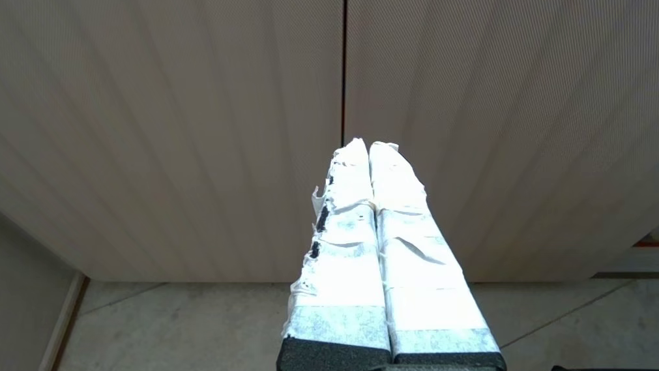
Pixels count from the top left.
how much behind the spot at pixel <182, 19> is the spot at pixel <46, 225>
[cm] 26.0
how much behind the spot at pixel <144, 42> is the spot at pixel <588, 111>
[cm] 5.8
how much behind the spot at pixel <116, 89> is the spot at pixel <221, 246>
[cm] 24.5
